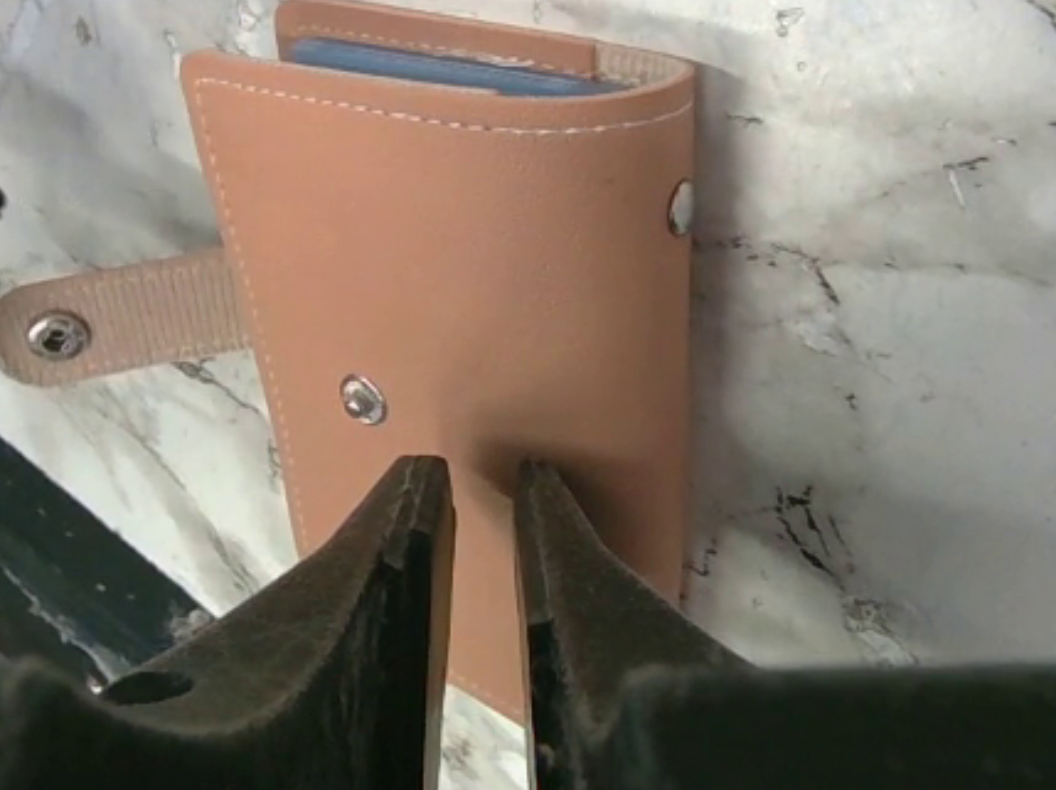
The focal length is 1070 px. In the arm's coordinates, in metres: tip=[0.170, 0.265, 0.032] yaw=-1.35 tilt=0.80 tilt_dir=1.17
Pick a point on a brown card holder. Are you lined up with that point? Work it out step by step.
Brown card holder: at (444, 284)
Where the gripper would land if lowered vertically: (570, 423)
Gap right in the image ≈ -0.005 m
Gap up in the image ≈ 0.029 m
Image right, in the arm's axes = (cos(yaw), sin(yaw)) = (cos(-1.35), sin(-1.35)) = (0.219, -0.976)
Image up, in the arm's axes = (-sin(yaw), cos(yaw)) = (0.976, 0.219)
Move = gap right × image right + gap up × image up = -0.005 × (0.219, -0.976) + 0.029 × (0.976, 0.219) = (0.027, 0.011) m
Target = tip + move = (0.170, 0.265) + (0.027, 0.011) = (0.197, 0.276) m
Length of the move = √(0.027² + 0.011²) = 0.029 m
Lined up (within 0.02 m)? 0.029 ≥ 0.02, so no
